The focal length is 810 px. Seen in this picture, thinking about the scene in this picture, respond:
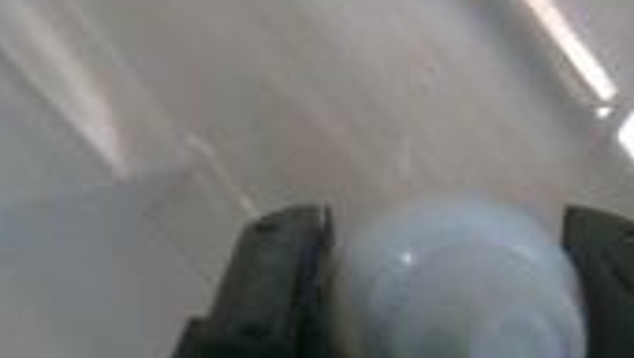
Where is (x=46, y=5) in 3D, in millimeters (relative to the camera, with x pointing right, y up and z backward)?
(-59, 38, -183)

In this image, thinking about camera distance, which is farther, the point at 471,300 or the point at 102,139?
the point at 102,139

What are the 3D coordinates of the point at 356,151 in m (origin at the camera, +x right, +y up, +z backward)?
(0.009, 0.006, -0.182)

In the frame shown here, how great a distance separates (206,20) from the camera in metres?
0.18

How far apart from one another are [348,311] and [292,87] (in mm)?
102

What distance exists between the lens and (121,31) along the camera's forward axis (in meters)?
0.18

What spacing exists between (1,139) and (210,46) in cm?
5.2

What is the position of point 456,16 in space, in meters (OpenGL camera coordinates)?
(0.031, 0.035, -0.178)

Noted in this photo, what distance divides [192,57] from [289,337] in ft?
0.38

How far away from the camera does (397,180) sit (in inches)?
7.18

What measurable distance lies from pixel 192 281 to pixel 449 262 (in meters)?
0.12

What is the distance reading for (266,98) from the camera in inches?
7.17

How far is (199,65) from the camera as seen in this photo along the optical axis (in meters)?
0.18

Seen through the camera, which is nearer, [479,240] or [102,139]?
[479,240]

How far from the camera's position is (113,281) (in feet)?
0.62

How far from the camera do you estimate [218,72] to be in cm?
18.2

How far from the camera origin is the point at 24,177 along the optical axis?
187 mm

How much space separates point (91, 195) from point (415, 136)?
7.4cm

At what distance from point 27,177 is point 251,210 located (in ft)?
0.17

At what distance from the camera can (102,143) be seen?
0.18 metres
